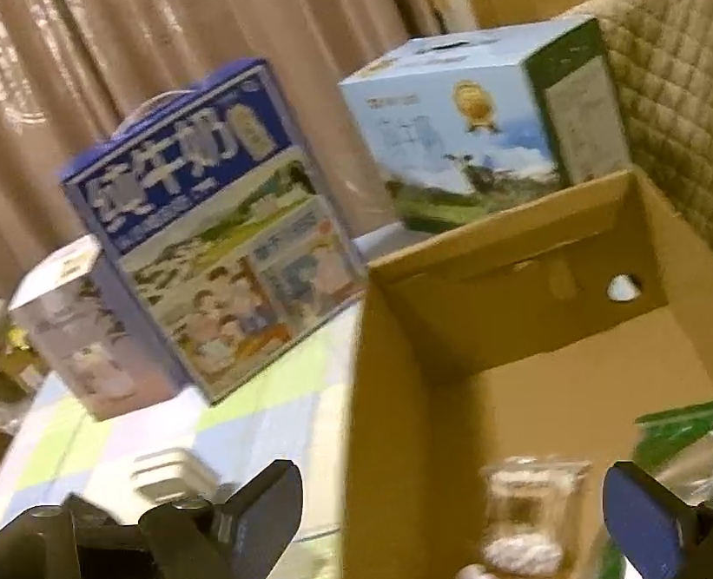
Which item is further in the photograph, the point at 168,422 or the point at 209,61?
the point at 209,61

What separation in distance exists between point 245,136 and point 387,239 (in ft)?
0.83

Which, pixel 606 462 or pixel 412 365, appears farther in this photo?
pixel 412 365

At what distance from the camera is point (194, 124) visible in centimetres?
58.7

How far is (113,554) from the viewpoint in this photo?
8.4 centimetres

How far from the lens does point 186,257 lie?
0.62m

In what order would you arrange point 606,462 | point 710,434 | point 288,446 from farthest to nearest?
point 288,446 > point 606,462 > point 710,434

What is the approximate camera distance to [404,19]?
145.4 centimetres

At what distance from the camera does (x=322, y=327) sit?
70.2 centimetres

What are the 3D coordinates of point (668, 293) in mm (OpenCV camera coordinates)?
(240, 2, 464)

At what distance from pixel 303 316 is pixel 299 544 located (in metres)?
0.28

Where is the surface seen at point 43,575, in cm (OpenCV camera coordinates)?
(-4.3, 3.7, 7.4)

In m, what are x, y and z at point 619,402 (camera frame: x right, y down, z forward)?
(0.186, 0.080, 0.433)

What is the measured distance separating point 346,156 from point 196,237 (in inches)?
40.91

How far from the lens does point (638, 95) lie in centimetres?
67.9

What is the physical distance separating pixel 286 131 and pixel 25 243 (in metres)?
1.49

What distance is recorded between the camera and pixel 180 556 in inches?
3.19

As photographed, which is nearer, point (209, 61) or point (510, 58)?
point (510, 58)

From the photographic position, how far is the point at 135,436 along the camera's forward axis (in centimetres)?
69.4

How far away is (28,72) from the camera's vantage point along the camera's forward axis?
155.5cm

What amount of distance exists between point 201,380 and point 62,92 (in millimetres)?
1300

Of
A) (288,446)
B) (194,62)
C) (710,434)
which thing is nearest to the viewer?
(710,434)

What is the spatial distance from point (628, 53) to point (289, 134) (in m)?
0.39
